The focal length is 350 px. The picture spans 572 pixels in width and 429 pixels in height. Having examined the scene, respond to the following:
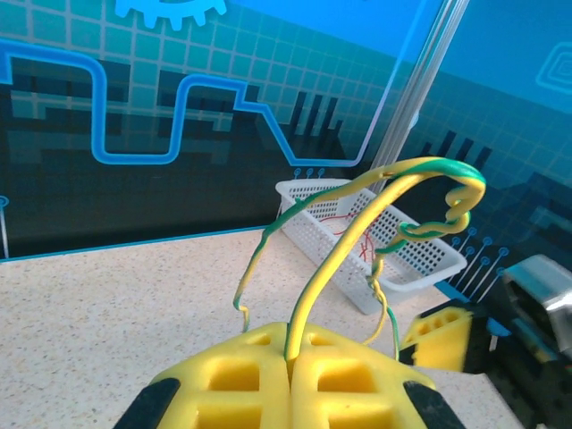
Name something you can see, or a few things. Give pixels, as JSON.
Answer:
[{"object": "yellow-green cable", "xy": [310, 290]}]

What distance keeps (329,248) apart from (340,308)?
107 mm

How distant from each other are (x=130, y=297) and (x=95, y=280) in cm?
6.2

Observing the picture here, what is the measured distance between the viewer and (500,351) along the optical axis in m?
0.268

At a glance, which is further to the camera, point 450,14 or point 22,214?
point 450,14

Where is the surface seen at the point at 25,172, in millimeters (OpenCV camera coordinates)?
(-354, -56, 468)

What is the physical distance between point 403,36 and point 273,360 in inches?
32.09

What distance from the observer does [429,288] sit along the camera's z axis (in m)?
0.747

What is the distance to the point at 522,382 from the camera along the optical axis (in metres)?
0.244

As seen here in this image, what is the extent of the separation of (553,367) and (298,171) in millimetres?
603

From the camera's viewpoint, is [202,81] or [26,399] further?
[202,81]

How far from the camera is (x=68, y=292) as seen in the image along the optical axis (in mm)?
477

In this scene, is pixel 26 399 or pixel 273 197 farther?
pixel 273 197

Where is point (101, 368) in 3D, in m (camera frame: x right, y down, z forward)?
(-0.214, 0.179, 0.400)

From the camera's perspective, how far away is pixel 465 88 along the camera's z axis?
743 millimetres

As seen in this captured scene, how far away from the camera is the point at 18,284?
0.463 metres

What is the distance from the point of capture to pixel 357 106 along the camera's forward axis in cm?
76.7

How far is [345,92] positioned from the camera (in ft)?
2.375
